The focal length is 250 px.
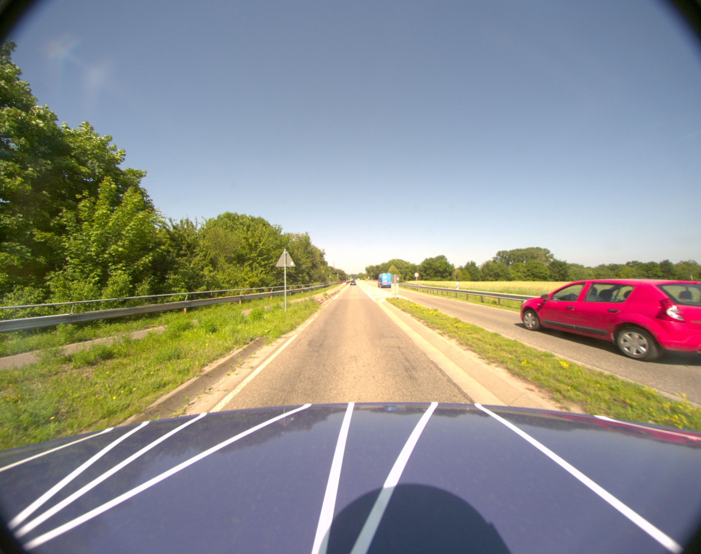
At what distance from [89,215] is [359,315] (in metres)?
11.3

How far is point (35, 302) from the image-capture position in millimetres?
7899

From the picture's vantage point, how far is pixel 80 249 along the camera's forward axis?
32.8 ft

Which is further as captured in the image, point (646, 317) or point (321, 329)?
point (321, 329)

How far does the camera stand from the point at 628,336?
15.0ft

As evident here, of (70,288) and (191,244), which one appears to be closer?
(70,288)

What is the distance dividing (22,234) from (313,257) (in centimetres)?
3682

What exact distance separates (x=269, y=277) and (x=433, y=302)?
555 inches

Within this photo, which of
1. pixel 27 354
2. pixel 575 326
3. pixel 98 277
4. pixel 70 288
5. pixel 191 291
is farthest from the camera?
pixel 191 291

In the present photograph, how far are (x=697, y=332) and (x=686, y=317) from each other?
26cm

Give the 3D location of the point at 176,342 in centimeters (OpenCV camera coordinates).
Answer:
(-490, 174, 689)

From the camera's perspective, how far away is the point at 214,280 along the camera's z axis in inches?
602

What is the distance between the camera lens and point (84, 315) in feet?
28.5

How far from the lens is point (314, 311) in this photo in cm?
1232

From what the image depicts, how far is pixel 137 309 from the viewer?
418 inches

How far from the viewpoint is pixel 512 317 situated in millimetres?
11777

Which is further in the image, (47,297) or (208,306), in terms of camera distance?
(208,306)

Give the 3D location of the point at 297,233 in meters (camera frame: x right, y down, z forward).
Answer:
(-10.14, -8.50, 45.52)

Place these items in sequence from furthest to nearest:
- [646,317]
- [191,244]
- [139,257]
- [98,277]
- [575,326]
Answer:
[191,244] → [139,257] → [98,277] → [575,326] → [646,317]

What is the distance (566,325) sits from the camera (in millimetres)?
5854

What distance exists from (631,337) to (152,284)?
55.1ft

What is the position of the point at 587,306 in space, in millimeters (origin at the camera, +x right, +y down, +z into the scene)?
(5240, 588, 5480)

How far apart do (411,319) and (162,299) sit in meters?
10.6
